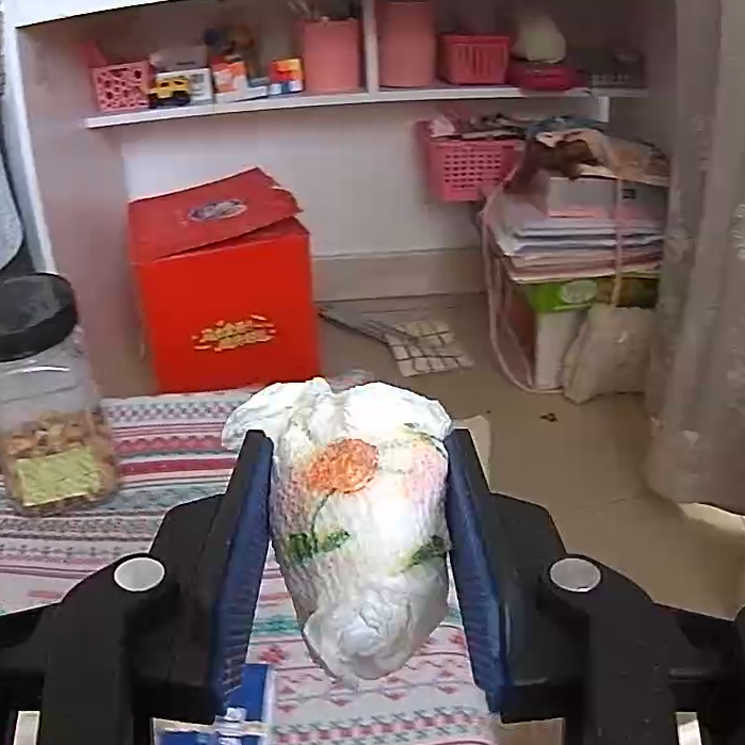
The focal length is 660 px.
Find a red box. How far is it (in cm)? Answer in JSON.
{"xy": [222, 264], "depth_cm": 91.4}
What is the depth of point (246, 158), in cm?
124.7
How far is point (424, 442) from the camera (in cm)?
10.9
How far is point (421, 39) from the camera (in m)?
1.036
